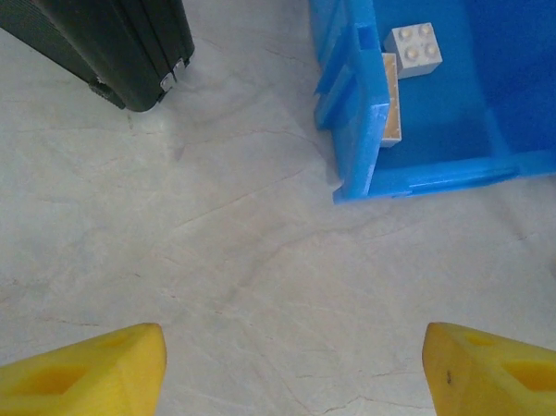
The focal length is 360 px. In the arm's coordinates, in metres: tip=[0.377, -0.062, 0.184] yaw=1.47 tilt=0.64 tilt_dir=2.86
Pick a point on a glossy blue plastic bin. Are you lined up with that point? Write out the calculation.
Glossy blue plastic bin: pixel (444, 132)
Spot straight below the gripper: (261, 296)
Offset right in the image ≈ 0.139 m
Offset up in the image ≈ 0.122 m
Image right, in the arm's axes = (cos(yaw), sin(yaw)) = (cos(1.47), sin(1.47)) = (0.101, 0.995)
Image up, in the arm's axes = (-sin(yaw), cos(yaw)) = (-0.995, 0.101)
Move = offset right * image right + offset up * image up = 0.139 * (0.101, 0.995) + 0.122 * (-0.995, 0.101) = (-0.107, 0.151) m
Target = tip + move = (0.377, -0.062) + (-0.107, 0.151) = (0.270, 0.089) m
Length of the move = sqrt((-0.107)^2 + 0.151^2) = 0.185 m
Lined up (within 0.02 m)? 0.185 >= 0.02, so no
